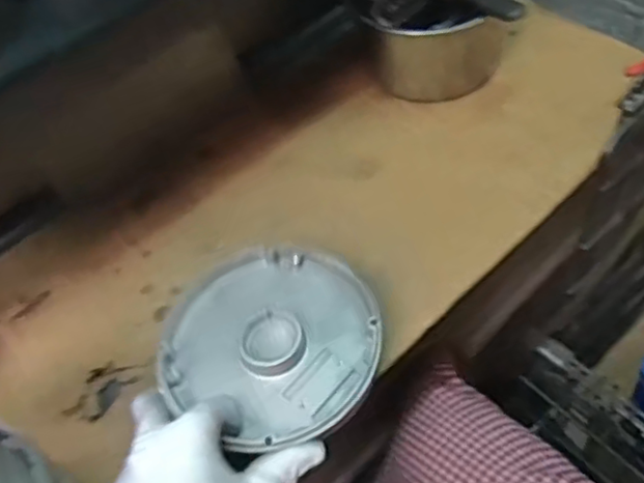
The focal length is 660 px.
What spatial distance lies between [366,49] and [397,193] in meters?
0.165

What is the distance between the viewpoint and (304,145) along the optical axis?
1.916ft

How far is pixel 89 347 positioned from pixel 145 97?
219mm

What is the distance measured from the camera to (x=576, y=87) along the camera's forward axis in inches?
21.27

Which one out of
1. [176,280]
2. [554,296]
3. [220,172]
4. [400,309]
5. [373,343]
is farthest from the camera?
[554,296]

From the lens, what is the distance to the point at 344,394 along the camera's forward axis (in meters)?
0.425

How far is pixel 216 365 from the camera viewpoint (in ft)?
1.462

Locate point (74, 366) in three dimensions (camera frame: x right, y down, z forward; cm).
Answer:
(-17.1, 8.6, 49.9)

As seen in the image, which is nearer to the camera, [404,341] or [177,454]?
[177,454]

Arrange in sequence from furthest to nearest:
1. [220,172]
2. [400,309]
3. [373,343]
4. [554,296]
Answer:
[554,296] → [220,172] → [400,309] → [373,343]

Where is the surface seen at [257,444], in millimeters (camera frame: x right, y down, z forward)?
(-35, 116, 399)

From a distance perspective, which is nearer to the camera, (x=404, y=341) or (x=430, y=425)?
(x=404, y=341)

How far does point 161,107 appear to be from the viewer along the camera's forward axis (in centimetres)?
59.9

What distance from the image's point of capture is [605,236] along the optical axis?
25.23 inches

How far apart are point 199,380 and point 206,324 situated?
41 mm

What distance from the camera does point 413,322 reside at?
18.50 inches

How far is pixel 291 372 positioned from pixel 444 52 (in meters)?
0.292

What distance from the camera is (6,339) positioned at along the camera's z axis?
1.725ft

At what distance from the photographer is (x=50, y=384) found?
493 mm

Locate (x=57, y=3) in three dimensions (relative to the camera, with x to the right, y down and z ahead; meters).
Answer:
(-0.174, -0.160, 0.459)

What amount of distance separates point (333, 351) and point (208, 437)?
100 mm

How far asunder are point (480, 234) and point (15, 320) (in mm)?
357
